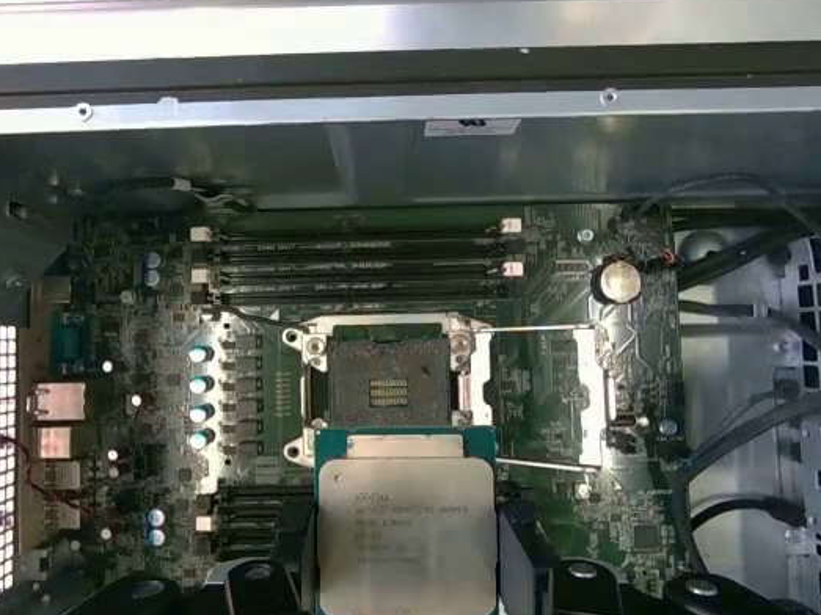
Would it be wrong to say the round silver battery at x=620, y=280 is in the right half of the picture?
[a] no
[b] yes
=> a
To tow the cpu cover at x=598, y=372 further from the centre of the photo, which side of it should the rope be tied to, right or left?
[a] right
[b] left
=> a
